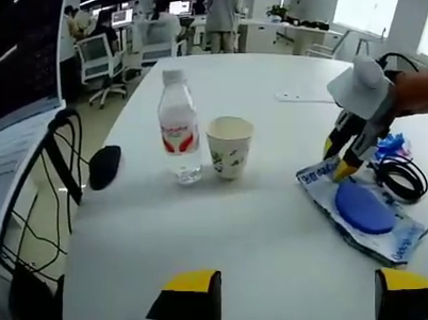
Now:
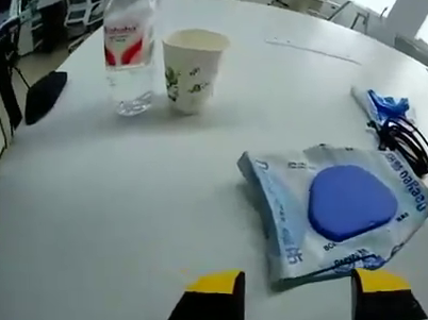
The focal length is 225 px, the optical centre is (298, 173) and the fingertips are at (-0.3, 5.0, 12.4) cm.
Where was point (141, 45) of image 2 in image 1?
[192, 139]
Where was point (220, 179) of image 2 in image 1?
[263, 226]
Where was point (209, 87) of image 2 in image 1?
[244, 160]
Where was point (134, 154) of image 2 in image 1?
[197, 213]
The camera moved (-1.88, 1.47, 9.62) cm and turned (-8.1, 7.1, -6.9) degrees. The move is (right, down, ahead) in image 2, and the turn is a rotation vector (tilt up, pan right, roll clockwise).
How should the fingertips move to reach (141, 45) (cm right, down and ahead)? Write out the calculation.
In image 1: (192, 139)
Lens distortion: too large to triangulate
Depth: about 14.0 cm
Right of the camera: about -14.2 cm
Down from the camera: about -11.6 cm
Offset = (right, down, depth) - fingertips = (-14.2, -11.6, 14.0) - (-0.3, 5.0, 12.4) = (-13.9, -16.6, 1.6) cm
Would closing now pinch that exact spot? no
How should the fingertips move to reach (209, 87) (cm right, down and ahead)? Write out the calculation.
In image 1: (244, 160)
Lens distortion: too large to triangulate
Depth: about 21.3 cm
Right of the camera: about -9.5 cm
Down from the camera: about -9.1 cm
Offset = (right, down, depth) - fingertips = (-9.5, -9.1, 21.3) - (-0.3, 5.0, 12.4) = (-9.2, -14.1, 8.9) cm
Would closing now pinch that exact spot? no
